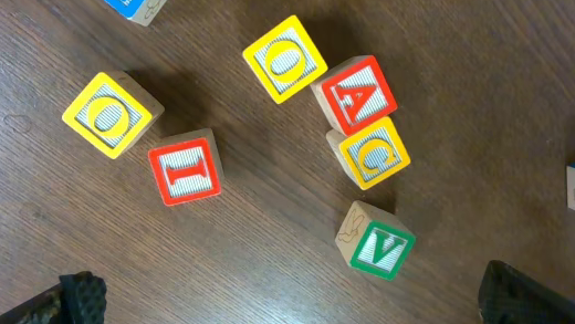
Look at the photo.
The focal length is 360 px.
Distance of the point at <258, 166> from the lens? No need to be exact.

8 in

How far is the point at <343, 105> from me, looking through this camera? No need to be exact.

7 in

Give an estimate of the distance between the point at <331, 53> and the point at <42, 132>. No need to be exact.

6 in

